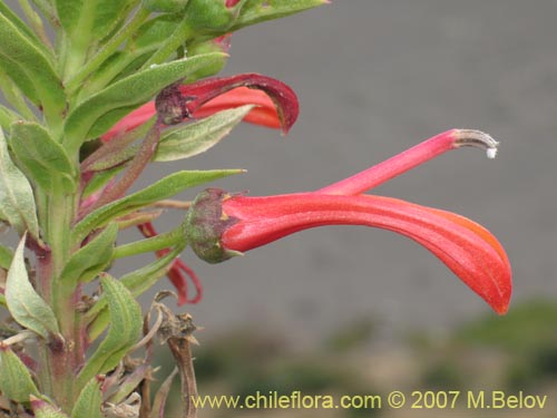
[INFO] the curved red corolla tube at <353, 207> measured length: 36 mm
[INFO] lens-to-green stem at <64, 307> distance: 177 mm
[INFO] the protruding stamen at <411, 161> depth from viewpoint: 182 mm
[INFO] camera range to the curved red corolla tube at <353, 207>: 176 mm
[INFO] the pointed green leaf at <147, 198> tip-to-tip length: 21 mm
